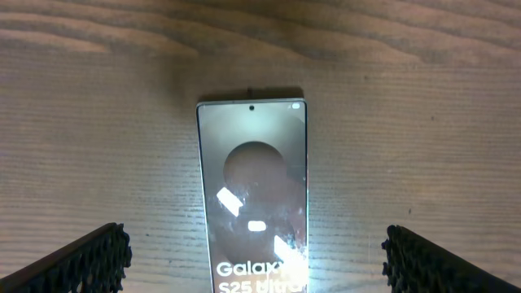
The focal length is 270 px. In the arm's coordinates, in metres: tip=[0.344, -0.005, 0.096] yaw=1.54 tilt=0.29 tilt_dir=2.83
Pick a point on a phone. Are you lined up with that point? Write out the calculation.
Phone: pixel (252, 130)
Going straight down, the gripper lands at: (249, 169)
Offset right in the image ≈ 0.002 m
Offset up in the image ≈ 0.028 m
Image right, in the arm's axes = (cos(yaw), sin(yaw)) = (cos(1.54), sin(1.54)) = (0.031, 1.000)
Image up, in the arm's axes = (-sin(yaw), cos(yaw)) = (-1.000, 0.031)
Move = offset right × image right + offset up × image up = 0.002 × (0.031, 1.000) + 0.028 × (-1.000, 0.031) = (-0.028, 0.003) m
Goal = tip + move = (0.344, -0.005) + (-0.028, 0.003) = (0.316, -0.002) m
Distance to move = √((-0.028)² + 0.003²) = 0.028 m
Lined up (within 0.02 m)? 0.028 ≥ 0.02, so no
